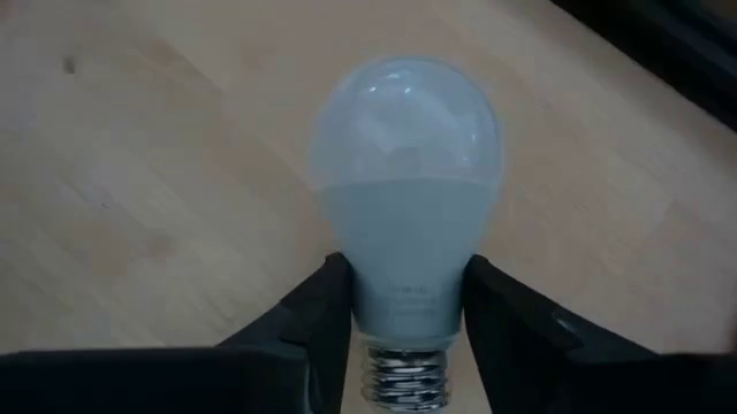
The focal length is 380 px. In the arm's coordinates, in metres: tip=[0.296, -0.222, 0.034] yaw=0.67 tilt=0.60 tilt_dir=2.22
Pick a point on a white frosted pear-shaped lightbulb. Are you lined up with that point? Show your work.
White frosted pear-shaped lightbulb: pixel (405, 173)
Going straight down, the gripper lands at: (408, 273)
Gap right in the picture: about -0.003 m
Gap up in the picture: about 0.024 m
Picture right, in the arm's axes = (cos(yaw), sin(yaw)) = (cos(0.67), sin(0.67)) = (0.784, 0.621)
Picture up, in the arm's axes = (-sin(yaw), cos(yaw)) = (-0.621, 0.784)
Move = gap right * picture right + gap up * picture up = -0.003 * (0.784, 0.621) + 0.024 * (-0.621, 0.784) = (-0.017, 0.017) m
Target = tip + move = (0.296, -0.222) + (-0.017, 0.017) = (0.279, -0.205) m
Distance to move = sqrt((-0.017)^2 + 0.017^2) = 0.024 m
Lined up (within 0.02 m)? 0.024 >= 0.02, so no
